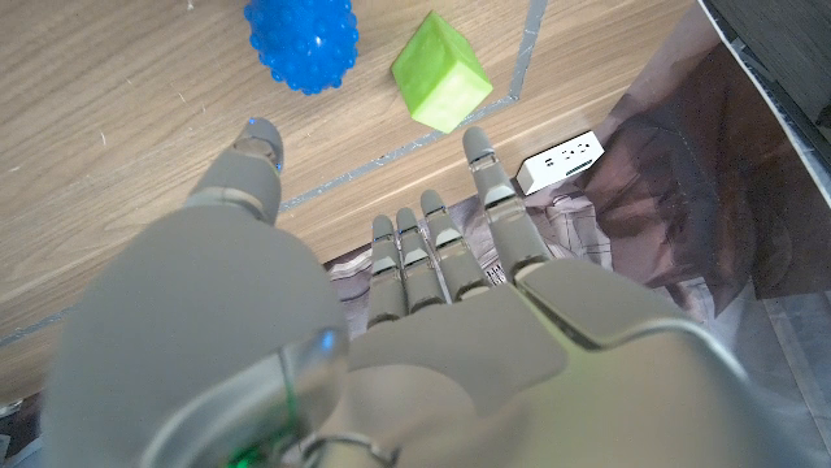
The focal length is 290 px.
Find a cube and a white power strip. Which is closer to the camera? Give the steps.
Cube: at (443, 74), depth ≈ 21.5 cm
White power strip: at (560, 159), depth ≈ 53.8 cm
Depths: 21.5 < 53.8
Closer: cube
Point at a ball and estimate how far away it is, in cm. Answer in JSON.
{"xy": [301, 47], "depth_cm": 15.4}
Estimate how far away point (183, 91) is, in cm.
20.5
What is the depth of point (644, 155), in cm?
57.3
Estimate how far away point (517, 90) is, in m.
0.349
